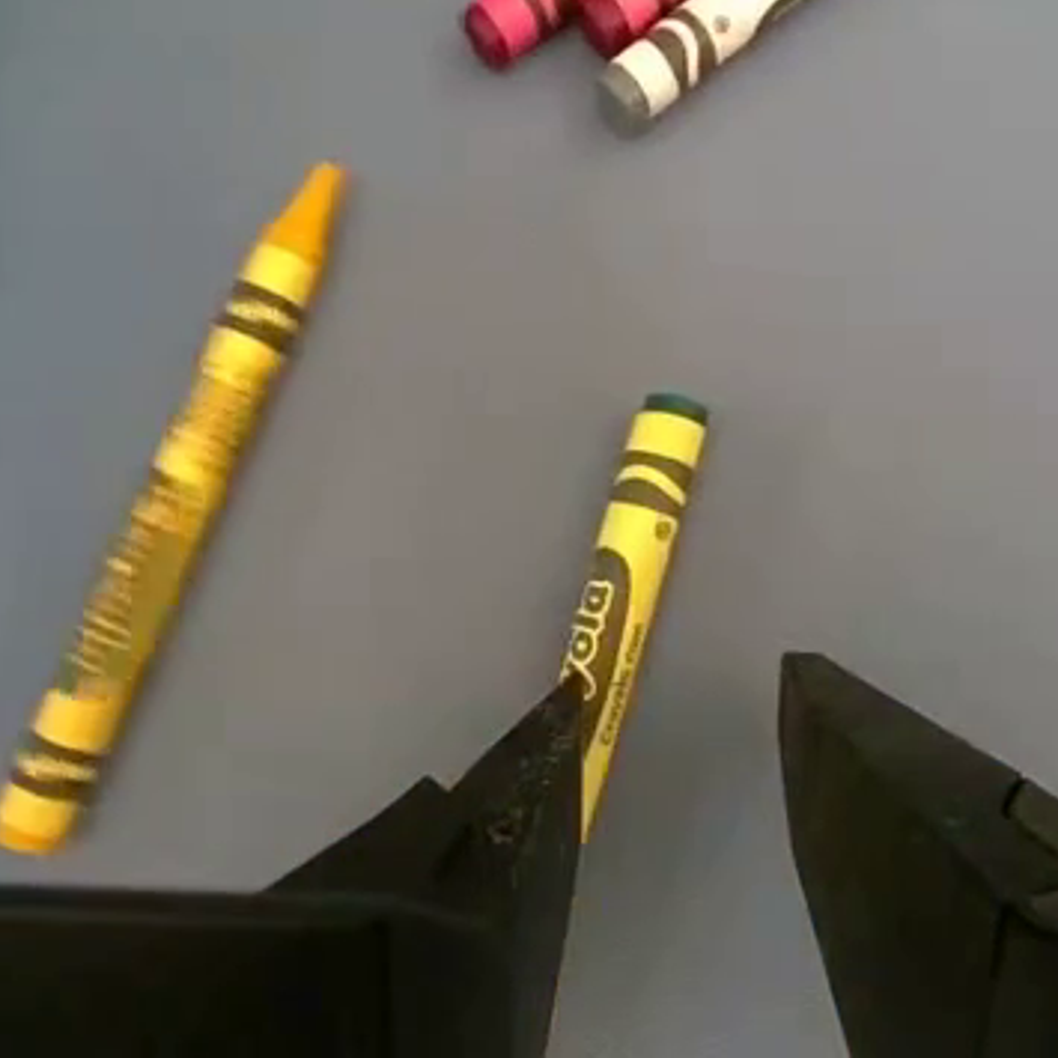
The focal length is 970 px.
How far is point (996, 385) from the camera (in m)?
0.12
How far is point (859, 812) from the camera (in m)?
0.08
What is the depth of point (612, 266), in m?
0.12
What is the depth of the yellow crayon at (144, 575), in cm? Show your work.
Physical size ≈ 9.4 cm
Opposite edges: (19, 850), (332, 163)
Size in pixels = sqrt((332 - 19)^2 + (850 - 163)^2) = 755 px
Depth = focal length * physical size / size in pixels = 970 * 9.4 / 755 = 12.1 cm
